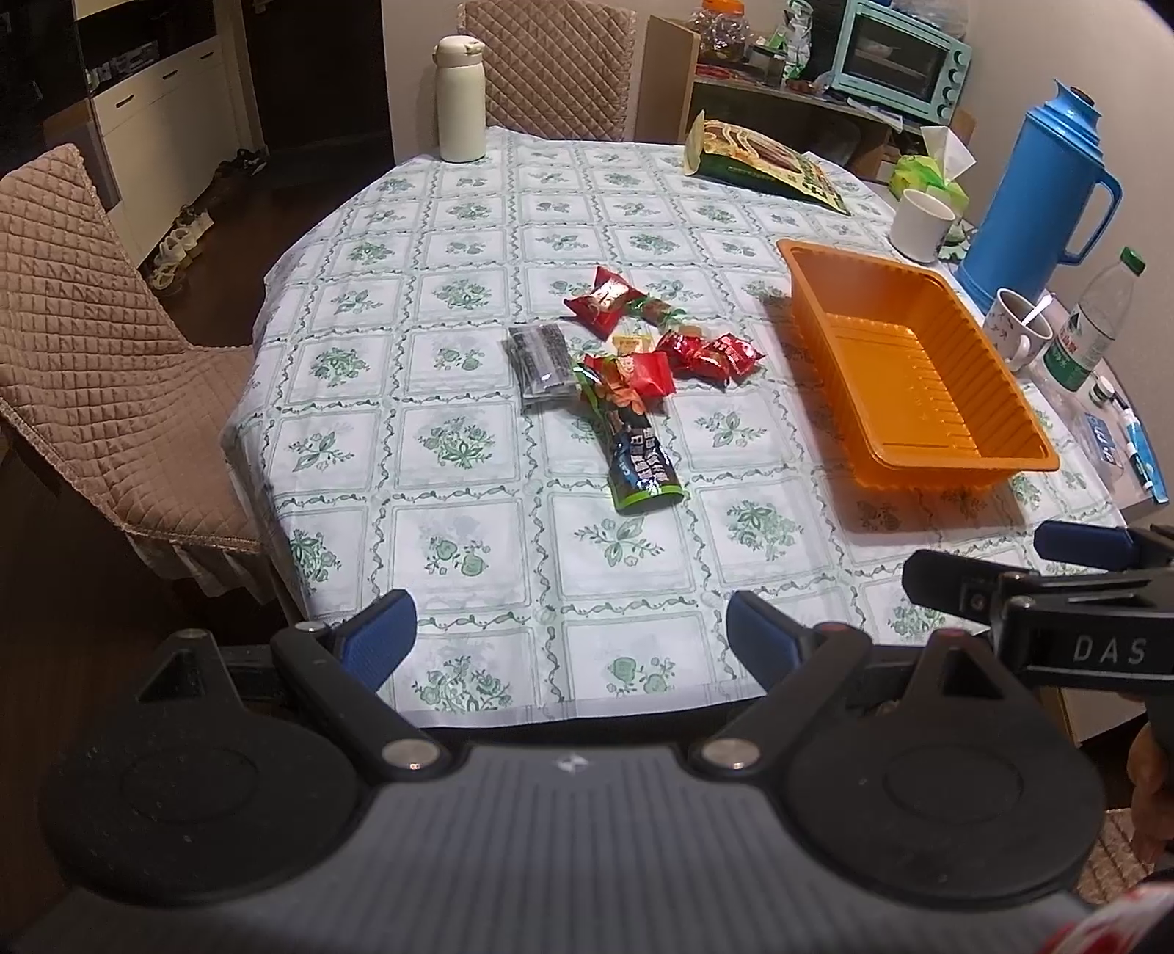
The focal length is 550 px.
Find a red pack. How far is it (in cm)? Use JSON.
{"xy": [602, 301], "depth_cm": 44.2}
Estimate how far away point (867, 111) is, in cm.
102.9
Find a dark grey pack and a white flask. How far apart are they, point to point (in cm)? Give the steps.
Dark grey pack: pixel (541, 362), depth ≈ 39.7 cm
White flask: pixel (461, 100), depth ≈ 60.2 cm
Difference in the image plane ≈ 42.8 cm
Depth difference = 60.2 - 39.7 = 20.5 cm
Total distance = sqrt(difference in the image plane^2 + depth difference^2) = sqrt(42.8^2 + 20.5^2) = 47.5 cm
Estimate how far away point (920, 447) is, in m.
0.400
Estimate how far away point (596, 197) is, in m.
0.617
